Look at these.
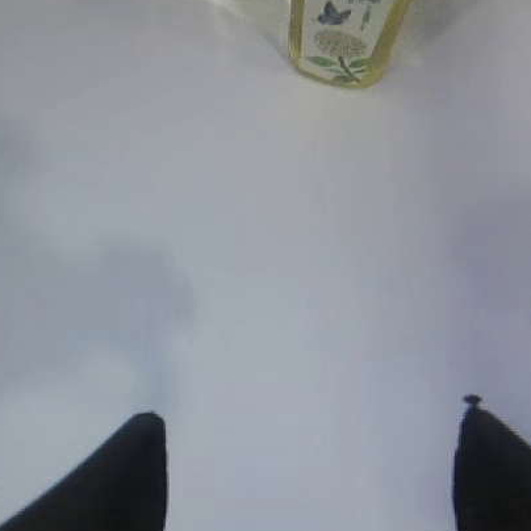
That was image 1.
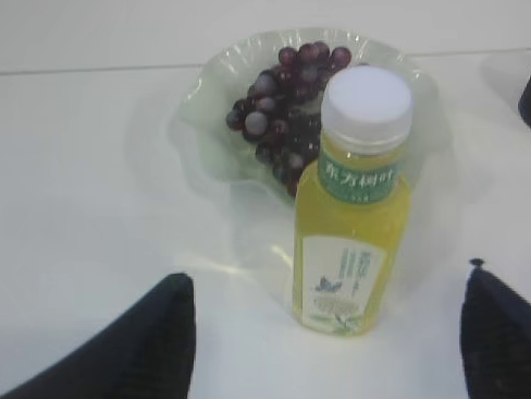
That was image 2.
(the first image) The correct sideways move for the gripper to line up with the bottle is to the right.
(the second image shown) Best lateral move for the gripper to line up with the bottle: right.
